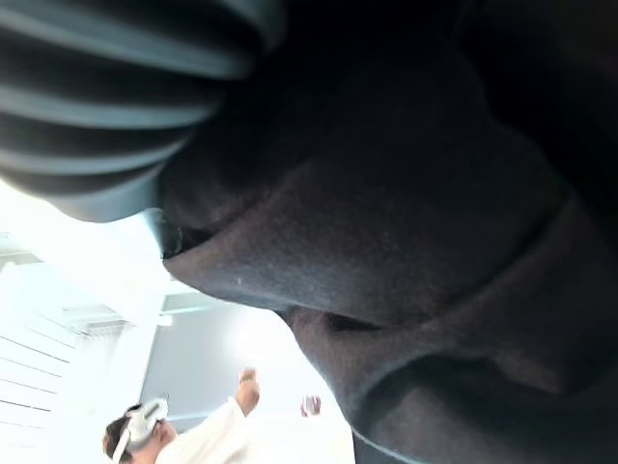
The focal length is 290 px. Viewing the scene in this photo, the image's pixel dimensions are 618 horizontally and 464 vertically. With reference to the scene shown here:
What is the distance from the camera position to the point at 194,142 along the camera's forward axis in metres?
0.07

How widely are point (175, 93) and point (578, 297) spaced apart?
8.6cm

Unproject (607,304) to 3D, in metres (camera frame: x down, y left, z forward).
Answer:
(0.012, -0.060, 0.056)

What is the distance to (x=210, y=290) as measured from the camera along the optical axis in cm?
7.3

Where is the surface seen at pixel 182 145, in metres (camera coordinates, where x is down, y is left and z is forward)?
(-0.022, 0.027, 0.066)

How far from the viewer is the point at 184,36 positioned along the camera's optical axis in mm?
46

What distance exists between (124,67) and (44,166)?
0.03 m

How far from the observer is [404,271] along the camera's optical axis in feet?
0.19

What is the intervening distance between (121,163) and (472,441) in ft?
0.29

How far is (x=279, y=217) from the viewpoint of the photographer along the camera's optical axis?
5.9 cm

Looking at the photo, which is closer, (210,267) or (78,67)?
(78,67)

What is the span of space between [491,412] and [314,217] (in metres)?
0.05

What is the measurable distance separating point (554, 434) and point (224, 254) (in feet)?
0.24

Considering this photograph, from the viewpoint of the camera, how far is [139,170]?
6.5 centimetres

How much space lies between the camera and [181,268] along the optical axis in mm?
70

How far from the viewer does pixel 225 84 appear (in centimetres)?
6.0

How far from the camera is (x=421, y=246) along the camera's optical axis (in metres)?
0.06

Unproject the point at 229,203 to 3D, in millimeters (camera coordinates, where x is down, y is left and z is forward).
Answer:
(-9, 16, 64)

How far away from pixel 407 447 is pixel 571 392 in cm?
3.5
